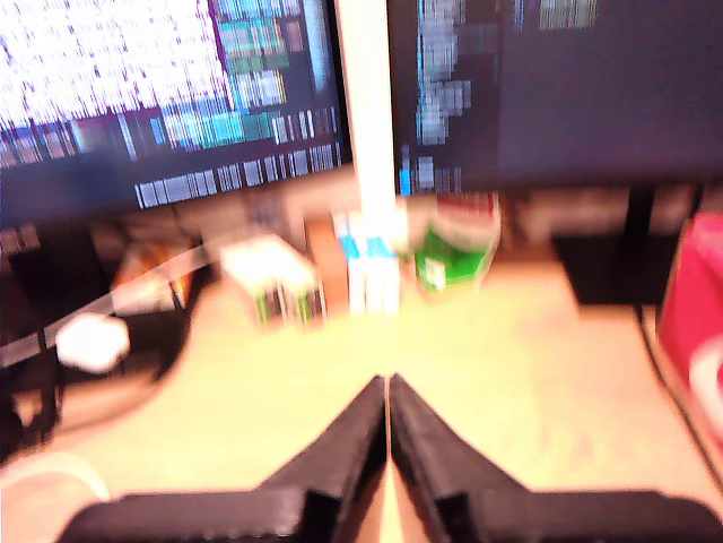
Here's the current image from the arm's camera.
Query: Let me know the depth of the shoebox near (695, 341). Roughly is fine. Say it as you would aloud.
Result: forty-one centimetres
Query: depth from camera for pixel (381, 389)
Roughly is fine. Say it as you would aloud.
Result: twelve centimetres
Query: which is deeper pixel (580, 436) or pixel (154, 338)
Result: pixel (154, 338)
Query: Depth of pixel (689, 355) from the viewer? Roughly is fine. Say it as you would aloud.
Result: forty-one centimetres
Query: 25 centimetres: is pixel (669, 341) farther than that from the camera?
Result: yes
Query: How far would I have to move to get from the shoebox near (695, 341) to pixel (381, 389) in a straight line? Roughly is fine. Say it as you would aloud.
Result: thirty-eight centimetres
Query: Checking: how far is pixel (156, 59) from my camera right now? Roughly is fine. Say it as you would aloud.
Result: forty-five centimetres
Query: Determine the distance from pixel (669, 341) to pixel (154, 338). Roughly is fine. Say it as you would aloud.
Result: forty-eight centimetres
